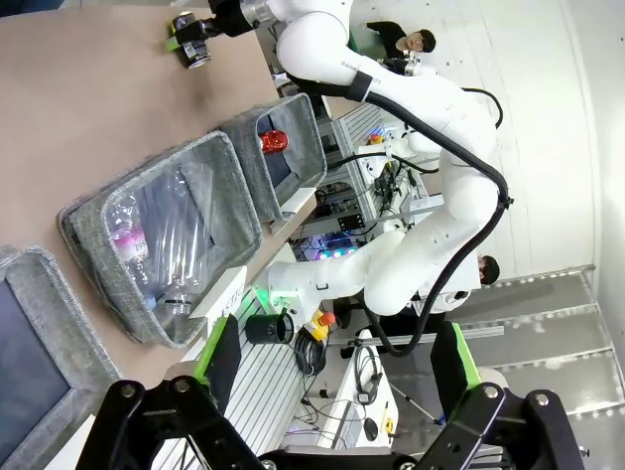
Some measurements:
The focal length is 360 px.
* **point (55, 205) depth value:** 38.7 centimetres
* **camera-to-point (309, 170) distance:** 94.3 centimetres
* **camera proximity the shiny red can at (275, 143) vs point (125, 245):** point (125, 245)
